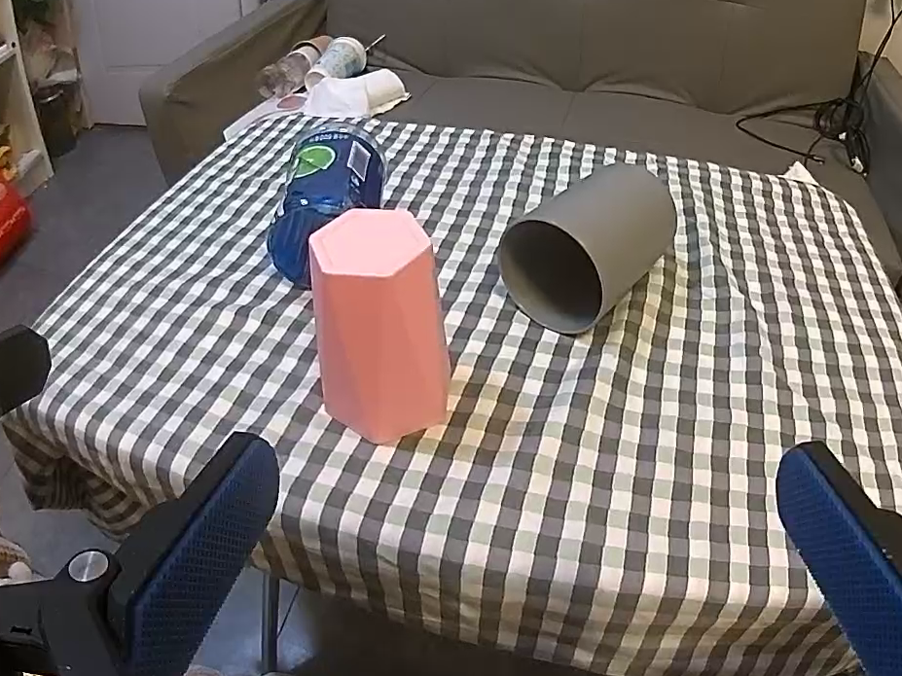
If you faced the camera, which of your ears, left or right, would be nearer to the grey cup?
left

Which thirds line could the grey cup reach without crossing the centre of the frame: left or right?
right

